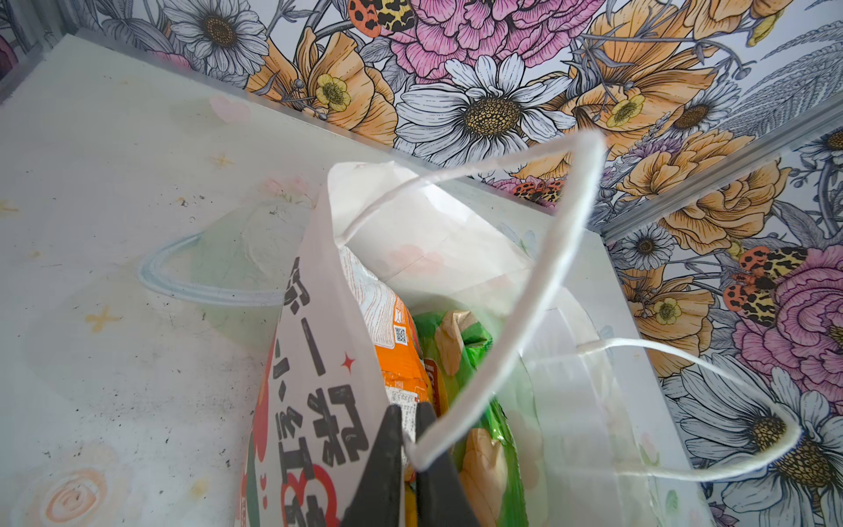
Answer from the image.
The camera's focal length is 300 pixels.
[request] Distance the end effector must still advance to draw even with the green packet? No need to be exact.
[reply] 112 millimetres
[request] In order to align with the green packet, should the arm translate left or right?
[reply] right
